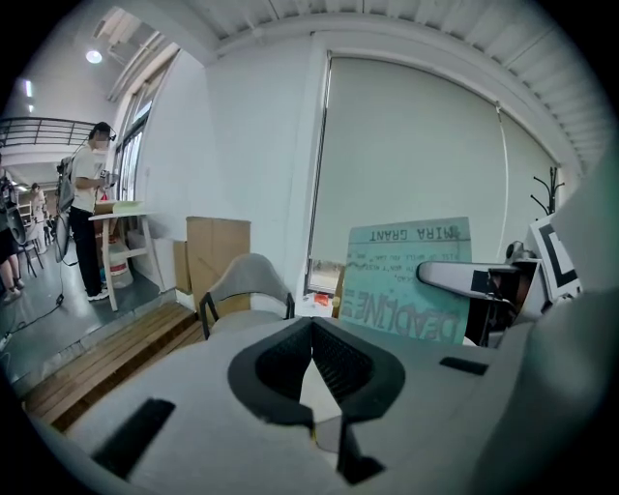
**Is the point at [368, 189] nearer than 200 cm to the camera or not? (yes/no)**
yes

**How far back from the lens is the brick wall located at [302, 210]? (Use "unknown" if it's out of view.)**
unknown

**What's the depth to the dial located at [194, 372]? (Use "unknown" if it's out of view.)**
unknown

**Locate a wall and estimate the distance from the camera (cm). (Use "unknown" if it's out of view.)**
[256, 146], 79.7 cm

**Estimate depth: the point at [375, 287].**
roughly 18.6 cm

